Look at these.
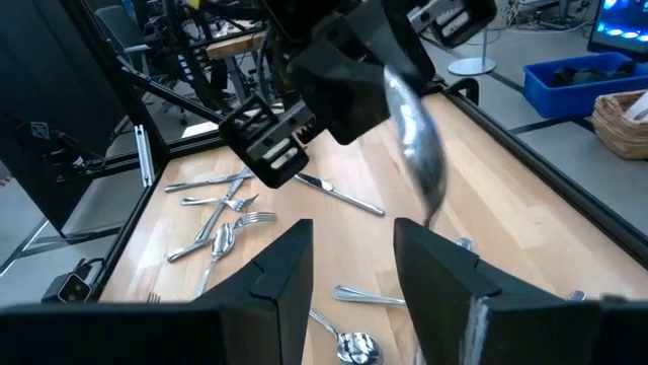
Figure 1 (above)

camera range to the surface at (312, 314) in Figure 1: 15.9 inches
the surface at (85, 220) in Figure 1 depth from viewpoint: 91.9 inches
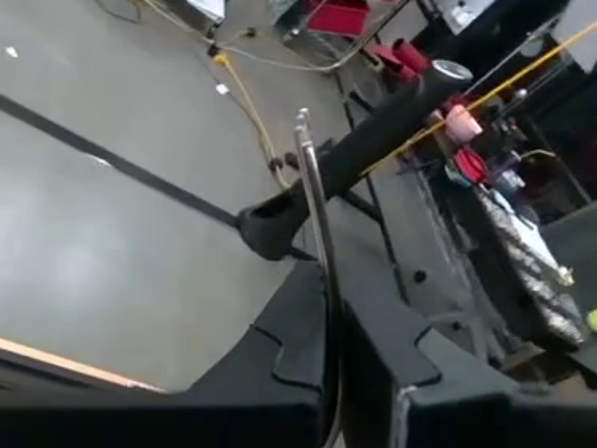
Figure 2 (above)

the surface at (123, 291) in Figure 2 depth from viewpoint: 58.9 inches
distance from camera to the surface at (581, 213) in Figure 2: 101.5 inches
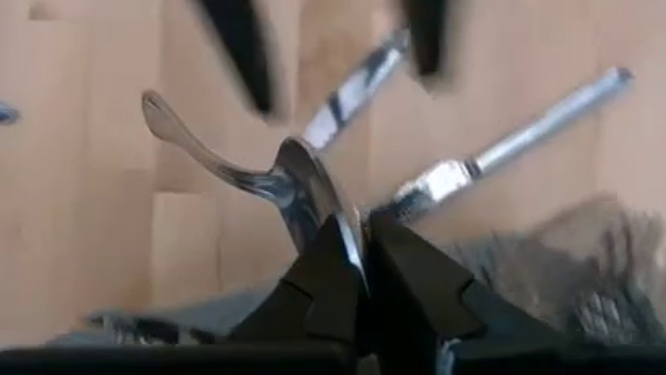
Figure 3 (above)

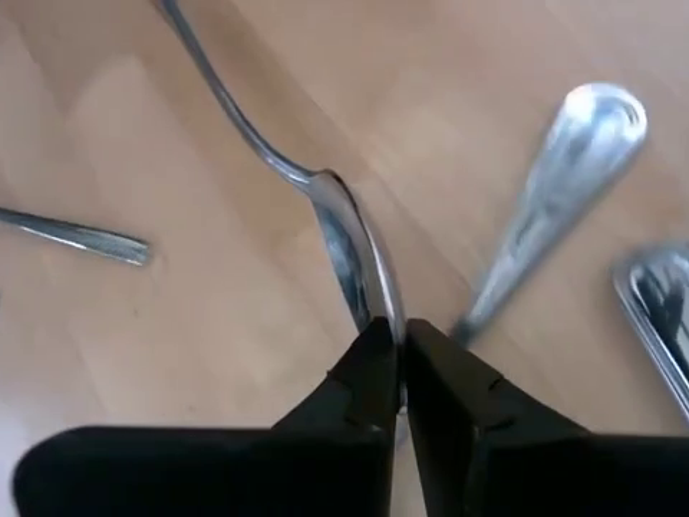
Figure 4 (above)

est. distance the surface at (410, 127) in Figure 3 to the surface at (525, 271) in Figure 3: 4.4 inches
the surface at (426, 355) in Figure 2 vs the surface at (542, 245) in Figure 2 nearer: the surface at (426, 355) in Figure 2
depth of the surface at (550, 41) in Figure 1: 128.4 inches
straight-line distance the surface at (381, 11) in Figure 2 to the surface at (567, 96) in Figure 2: 55.4 inches
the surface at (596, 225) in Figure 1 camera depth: 16.4 inches
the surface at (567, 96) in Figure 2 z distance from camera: 135.8 inches
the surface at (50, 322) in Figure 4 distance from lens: 8.0 inches
